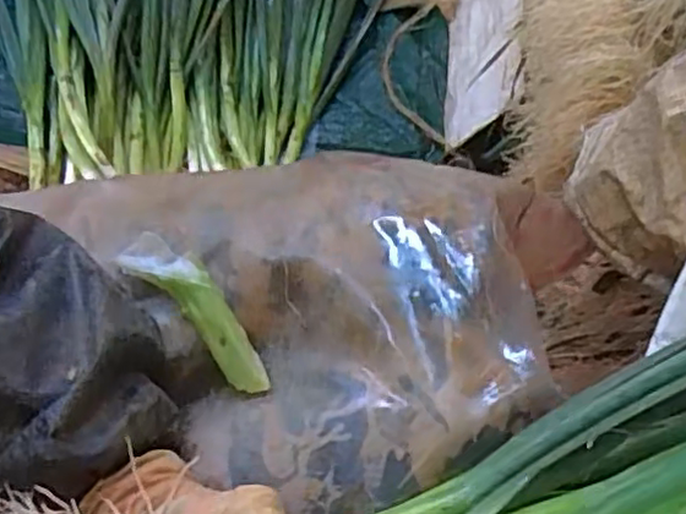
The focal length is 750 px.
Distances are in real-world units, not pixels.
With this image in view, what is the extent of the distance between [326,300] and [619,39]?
30.9 centimetres

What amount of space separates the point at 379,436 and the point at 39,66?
70.8cm

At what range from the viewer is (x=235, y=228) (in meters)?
0.412

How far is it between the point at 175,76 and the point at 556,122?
17.24 inches

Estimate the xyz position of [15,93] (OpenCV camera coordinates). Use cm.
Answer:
(-38.1, -19.0, 87.3)

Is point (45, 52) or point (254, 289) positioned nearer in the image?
point (254, 289)

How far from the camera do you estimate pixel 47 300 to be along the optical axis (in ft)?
1.197

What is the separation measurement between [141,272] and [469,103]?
54.4 centimetres

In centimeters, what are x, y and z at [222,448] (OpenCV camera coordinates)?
(-6.0, 9.6, 37.5)

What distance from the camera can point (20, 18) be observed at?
2.918 ft

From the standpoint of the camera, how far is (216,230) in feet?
1.361

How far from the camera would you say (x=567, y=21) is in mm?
578

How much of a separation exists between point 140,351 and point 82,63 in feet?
1.798

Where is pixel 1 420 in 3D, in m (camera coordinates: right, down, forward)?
(-0.154, 0.074, 0.338)

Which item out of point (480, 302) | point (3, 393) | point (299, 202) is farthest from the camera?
point (299, 202)

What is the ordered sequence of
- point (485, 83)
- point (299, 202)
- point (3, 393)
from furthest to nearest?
point (485, 83) → point (299, 202) → point (3, 393)

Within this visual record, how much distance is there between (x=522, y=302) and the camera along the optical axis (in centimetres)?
38.1

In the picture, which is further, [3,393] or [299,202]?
[299,202]

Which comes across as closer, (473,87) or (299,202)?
(299,202)

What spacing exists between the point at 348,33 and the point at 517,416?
25.97 inches

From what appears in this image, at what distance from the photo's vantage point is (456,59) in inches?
35.58

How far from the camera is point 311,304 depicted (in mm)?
385

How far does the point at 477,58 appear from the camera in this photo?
2.912 ft
